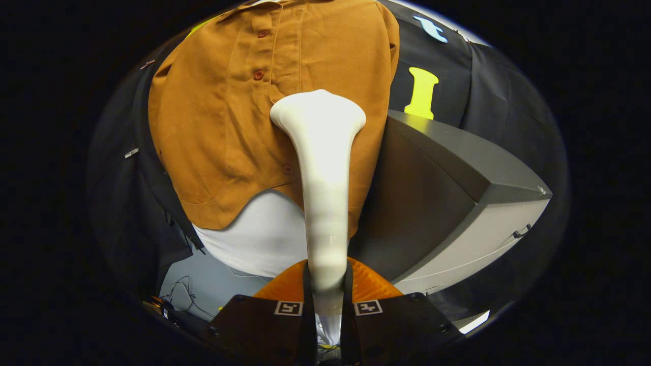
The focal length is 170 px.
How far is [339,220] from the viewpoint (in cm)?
11.6

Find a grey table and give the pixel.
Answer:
(457, 203)

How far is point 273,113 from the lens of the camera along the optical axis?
0.162m

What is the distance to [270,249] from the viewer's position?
0.982 feet

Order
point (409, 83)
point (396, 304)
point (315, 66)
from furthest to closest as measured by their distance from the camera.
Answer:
point (409, 83) → point (315, 66) → point (396, 304)

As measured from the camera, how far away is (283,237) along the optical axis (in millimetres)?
285

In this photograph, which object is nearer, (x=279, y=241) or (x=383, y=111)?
(x=383, y=111)

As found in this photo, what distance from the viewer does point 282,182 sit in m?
0.227

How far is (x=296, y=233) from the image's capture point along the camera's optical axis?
0.283m

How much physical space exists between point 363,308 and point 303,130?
145 millimetres

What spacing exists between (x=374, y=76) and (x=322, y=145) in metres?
0.145

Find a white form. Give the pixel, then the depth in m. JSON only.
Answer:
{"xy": [259, 239], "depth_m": 0.282}

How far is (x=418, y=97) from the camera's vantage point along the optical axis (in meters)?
0.537

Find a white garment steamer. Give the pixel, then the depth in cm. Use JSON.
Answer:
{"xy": [322, 177], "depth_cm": 11.6}

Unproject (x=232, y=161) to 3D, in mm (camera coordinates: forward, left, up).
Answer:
(202, 136, 45)

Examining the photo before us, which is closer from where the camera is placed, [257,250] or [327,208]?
[327,208]

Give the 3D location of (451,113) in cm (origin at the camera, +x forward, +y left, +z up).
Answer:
(58.2, -61.6, 44.5)

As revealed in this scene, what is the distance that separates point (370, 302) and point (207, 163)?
0.877ft

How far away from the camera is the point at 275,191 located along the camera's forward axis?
0.240 metres

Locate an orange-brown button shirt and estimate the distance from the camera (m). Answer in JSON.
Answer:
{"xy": [229, 117], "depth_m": 0.173}

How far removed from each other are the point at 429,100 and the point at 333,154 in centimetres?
75.3
